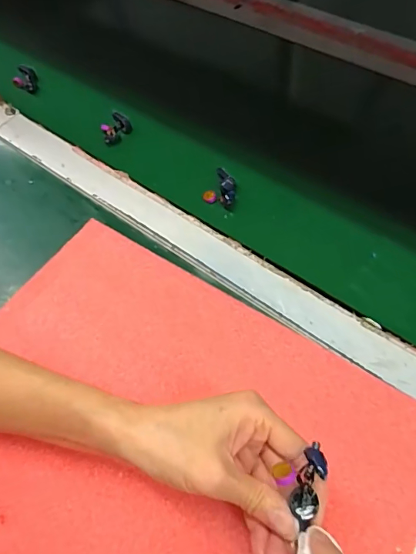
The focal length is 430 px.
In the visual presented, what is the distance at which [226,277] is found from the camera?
0.373 m

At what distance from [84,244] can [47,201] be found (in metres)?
0.084

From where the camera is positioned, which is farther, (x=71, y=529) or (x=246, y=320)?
(x=246, y=320)

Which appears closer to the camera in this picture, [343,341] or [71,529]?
[71,529]

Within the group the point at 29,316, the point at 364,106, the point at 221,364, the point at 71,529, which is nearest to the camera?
the point at 71,529

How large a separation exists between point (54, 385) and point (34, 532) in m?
0.100

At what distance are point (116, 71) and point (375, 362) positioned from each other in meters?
1.126

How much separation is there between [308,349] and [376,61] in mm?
395

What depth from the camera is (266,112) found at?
129.0 centimetres

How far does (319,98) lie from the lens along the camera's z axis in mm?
1211

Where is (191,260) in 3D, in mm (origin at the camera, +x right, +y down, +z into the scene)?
(-15, -15, 385)

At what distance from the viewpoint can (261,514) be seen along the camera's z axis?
22.6 cm

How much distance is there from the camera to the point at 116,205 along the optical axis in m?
0.424

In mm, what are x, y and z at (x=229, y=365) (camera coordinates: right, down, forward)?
(16, 66, 323)

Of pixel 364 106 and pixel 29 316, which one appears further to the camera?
pixel 364 106

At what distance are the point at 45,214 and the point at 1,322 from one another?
12.5cm

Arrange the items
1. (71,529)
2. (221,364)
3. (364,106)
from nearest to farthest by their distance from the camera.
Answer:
(71,529)
(221,364)
(364,106)

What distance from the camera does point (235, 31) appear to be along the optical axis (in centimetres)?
102.3

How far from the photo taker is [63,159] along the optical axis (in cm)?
46.3

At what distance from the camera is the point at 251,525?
0.799 ft

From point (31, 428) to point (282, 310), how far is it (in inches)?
7.91

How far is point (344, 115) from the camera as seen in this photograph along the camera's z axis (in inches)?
48.11

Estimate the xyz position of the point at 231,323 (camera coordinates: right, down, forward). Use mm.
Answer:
(19, 37, 340)
